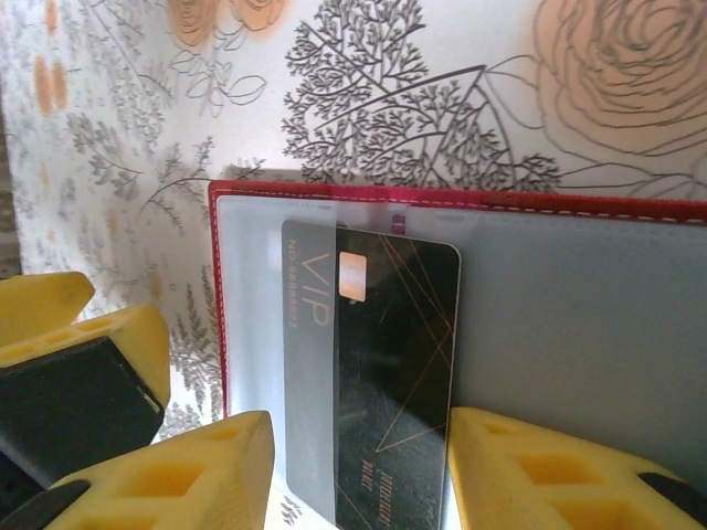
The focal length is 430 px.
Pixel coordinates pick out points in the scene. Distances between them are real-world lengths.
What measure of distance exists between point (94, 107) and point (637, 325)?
266 mm

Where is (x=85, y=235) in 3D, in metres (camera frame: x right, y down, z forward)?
(-0.177, -0.019, 0.279)

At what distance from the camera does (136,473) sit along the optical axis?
0.218 feet

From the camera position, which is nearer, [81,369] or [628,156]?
[628,156]

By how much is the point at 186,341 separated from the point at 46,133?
221 mm

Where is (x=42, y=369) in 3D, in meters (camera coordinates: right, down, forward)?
(-0.086, 0.029, 0.117)

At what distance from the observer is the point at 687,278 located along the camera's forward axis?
0.209 feet

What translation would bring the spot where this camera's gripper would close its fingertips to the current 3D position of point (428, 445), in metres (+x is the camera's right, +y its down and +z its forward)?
(0.015, 0.005, 0.004)

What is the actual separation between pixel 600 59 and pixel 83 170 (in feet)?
0.929

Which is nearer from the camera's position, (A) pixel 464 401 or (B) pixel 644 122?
(B) pixel 644 122

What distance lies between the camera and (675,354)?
0.216ft

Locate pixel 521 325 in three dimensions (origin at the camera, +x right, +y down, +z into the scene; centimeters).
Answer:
(3.1, 1.1, 8.0)

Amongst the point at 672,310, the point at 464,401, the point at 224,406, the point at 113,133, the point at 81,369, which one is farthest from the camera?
the point at 113,133

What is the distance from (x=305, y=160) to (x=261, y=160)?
0.022 m

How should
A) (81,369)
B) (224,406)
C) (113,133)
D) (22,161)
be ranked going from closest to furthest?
(81,369), (224,406), (113,133), (22,161)

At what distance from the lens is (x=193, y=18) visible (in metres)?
0.151

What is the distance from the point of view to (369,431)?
0.110m

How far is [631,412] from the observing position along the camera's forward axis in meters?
0.071

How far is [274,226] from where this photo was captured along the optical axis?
0.412 feet

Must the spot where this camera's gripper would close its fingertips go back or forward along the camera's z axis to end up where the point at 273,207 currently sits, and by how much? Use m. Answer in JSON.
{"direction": "forward", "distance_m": 0.032}

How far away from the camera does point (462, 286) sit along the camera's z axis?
0.086 meters

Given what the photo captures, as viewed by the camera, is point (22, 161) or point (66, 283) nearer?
point (66, 283)

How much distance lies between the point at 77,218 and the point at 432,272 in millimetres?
282

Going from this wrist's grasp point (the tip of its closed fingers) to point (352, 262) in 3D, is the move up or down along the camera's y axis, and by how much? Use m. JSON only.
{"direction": "up", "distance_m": 0.036}

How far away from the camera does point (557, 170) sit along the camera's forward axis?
7.8 cm

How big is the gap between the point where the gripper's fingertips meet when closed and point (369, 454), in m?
0.023

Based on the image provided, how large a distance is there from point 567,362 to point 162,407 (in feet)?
0.425
